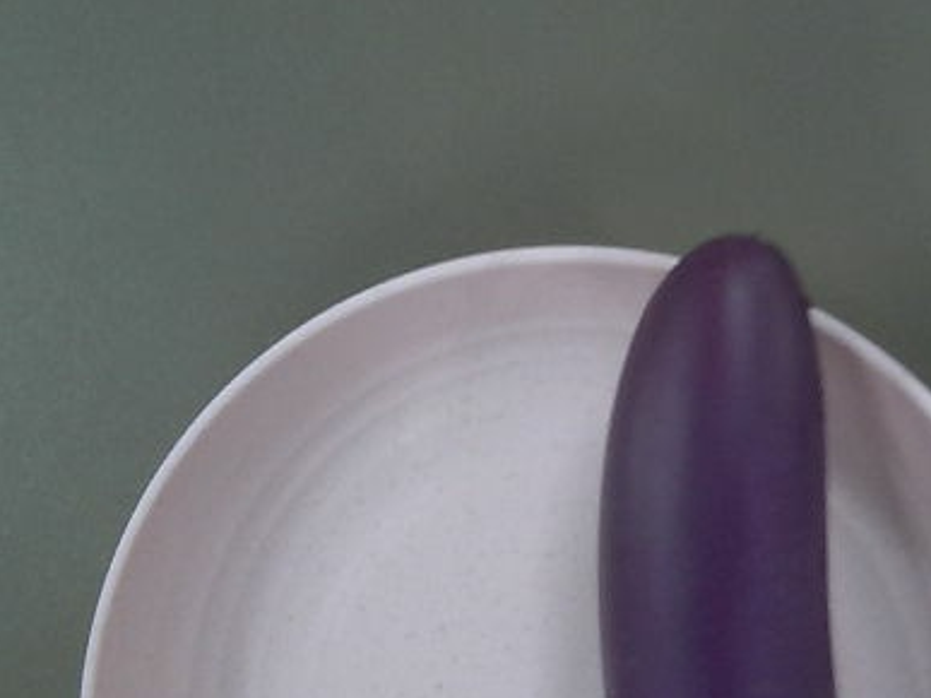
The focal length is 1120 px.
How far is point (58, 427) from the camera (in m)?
0.260
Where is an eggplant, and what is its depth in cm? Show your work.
Location: (718, 634)
Endpoints: (602, 637), (827, 613)
Apparent size = sqrt((827 - 602)^2 + (637 - 613)^2) = 226 px
Actual size: about 4.2 cm
Depth = focal length * actual size / apparent size = 1120 * 4.2 / 226 = 20.8 cm
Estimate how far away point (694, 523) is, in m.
0.197
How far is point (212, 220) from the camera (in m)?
0.253
